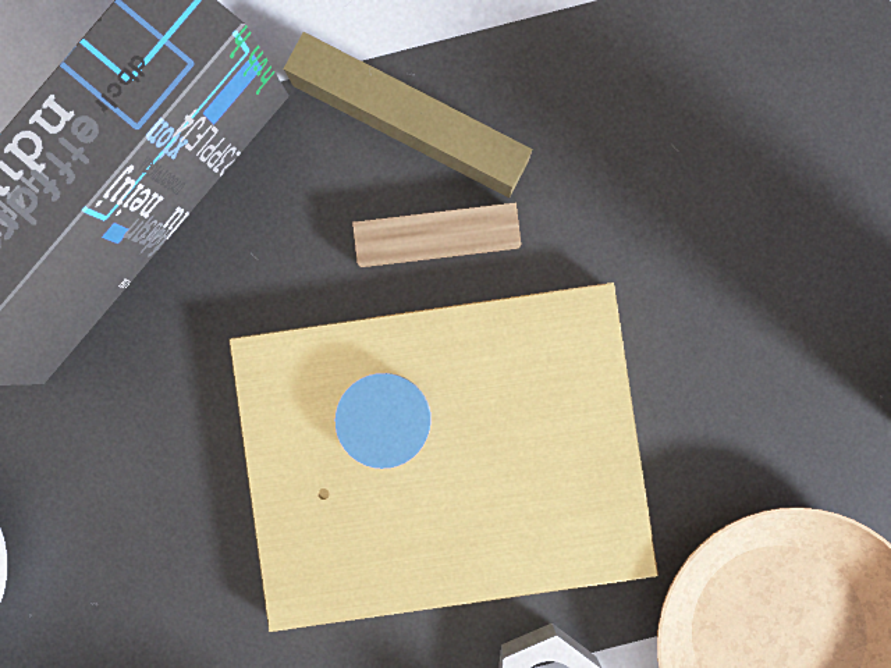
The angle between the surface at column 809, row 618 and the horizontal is 0 degrees.
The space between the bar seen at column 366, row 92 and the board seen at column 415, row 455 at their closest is 4 centimetres.
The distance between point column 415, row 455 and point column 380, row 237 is 9 centimetres.
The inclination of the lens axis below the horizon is 88 degrees.
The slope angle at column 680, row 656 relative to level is 43 degrees.
